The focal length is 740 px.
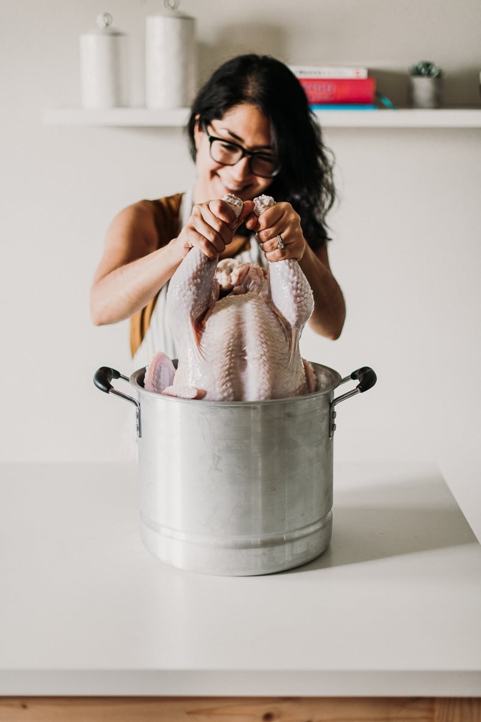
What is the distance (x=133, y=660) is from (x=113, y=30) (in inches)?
71.4

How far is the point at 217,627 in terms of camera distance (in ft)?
2.55

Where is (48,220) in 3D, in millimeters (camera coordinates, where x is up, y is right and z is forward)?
(446, -611, 2340)

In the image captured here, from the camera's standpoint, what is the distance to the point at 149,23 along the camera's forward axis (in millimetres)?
2023

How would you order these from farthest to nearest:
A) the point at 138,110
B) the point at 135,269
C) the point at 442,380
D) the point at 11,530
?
1. the point at 442,380
2. the point at 138,110
3. the point at 135,269
4. the point at 11,530

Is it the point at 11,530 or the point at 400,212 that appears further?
the point at 400,212

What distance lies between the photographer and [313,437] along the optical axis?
0.89 meters

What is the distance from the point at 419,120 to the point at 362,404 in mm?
912

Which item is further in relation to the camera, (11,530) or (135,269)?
(135,269)

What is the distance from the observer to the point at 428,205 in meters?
2.31

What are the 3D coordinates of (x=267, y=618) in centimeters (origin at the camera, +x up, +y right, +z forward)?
(-28, 3, 80)

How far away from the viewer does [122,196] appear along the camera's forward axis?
2.30m

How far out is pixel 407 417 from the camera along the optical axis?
2457 mm

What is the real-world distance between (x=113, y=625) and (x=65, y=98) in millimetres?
1884

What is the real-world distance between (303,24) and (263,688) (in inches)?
77.6

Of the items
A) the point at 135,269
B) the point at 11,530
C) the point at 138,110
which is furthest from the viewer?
the point at 138,110

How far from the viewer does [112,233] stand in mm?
1646

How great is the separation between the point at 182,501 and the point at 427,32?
185cm

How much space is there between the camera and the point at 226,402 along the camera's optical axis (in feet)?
2.73

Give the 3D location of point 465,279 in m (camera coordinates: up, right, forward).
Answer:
(0.26, 0.72, 2.36)

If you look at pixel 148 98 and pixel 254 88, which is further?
pixel 148 98

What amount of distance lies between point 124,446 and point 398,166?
3.97ft

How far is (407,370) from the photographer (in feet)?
7.95
